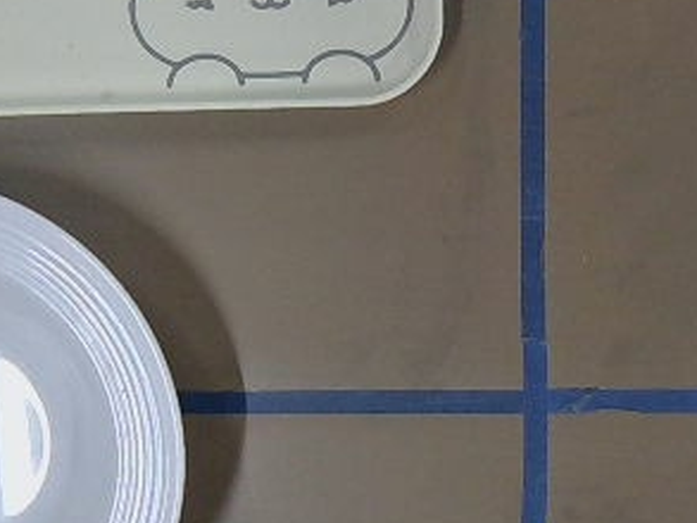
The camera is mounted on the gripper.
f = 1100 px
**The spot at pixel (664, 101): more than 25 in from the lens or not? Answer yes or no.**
No.

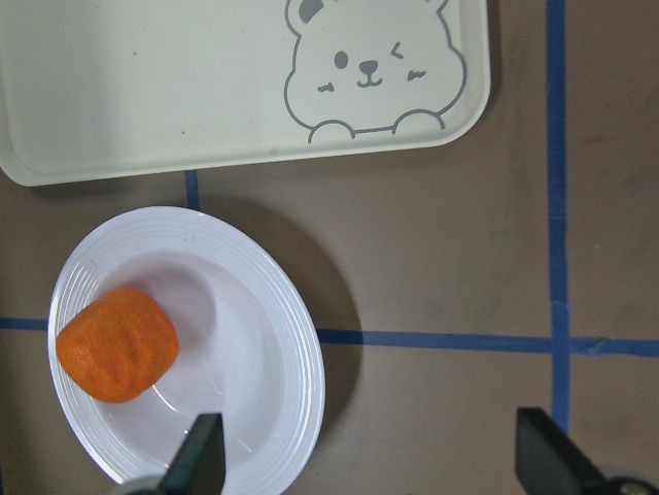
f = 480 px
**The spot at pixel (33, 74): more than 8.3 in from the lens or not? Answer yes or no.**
Yes.

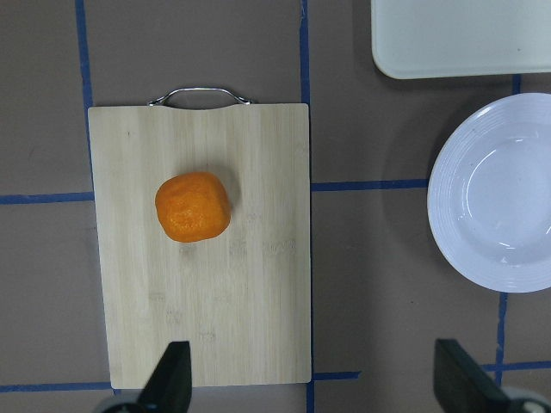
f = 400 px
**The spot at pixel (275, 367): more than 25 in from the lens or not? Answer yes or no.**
No.

